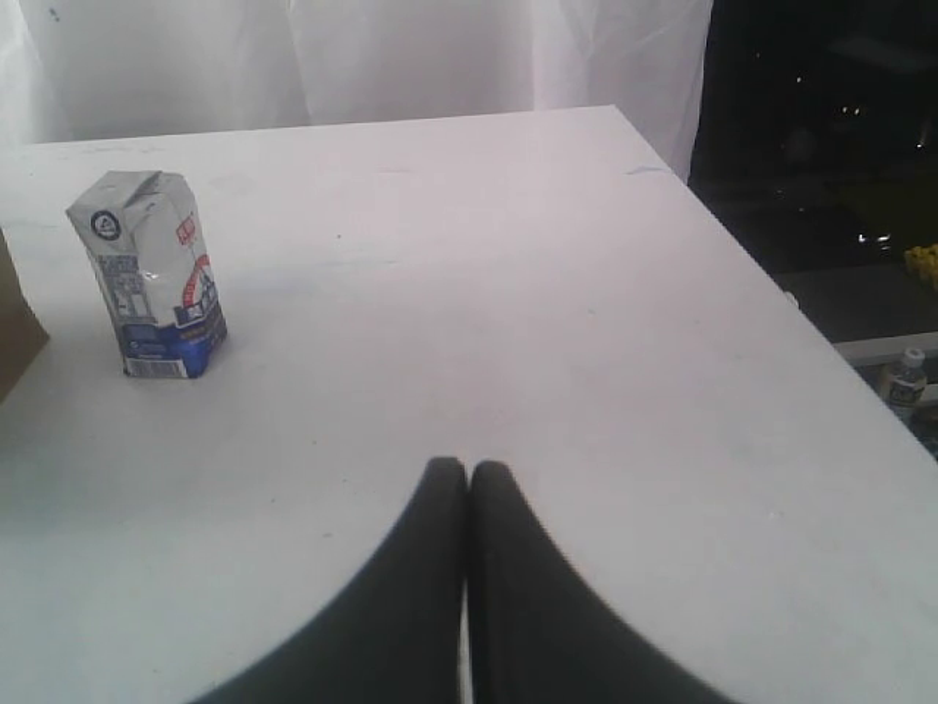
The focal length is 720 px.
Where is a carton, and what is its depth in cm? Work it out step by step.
Pixel: (147, 279)
Edges: (118, 171), (192, 377)
Span in pixels = sqrt((192 - 118)^2 + (377 - 171)^2) = 219 px
Physical span: about 11.3 cm
Distance = focal length * physical span / span in pixels = 720 * 11.3 / 219 = 37.2 cm
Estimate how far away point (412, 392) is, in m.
0.38
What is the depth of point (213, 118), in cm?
77.5
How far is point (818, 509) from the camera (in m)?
0.31
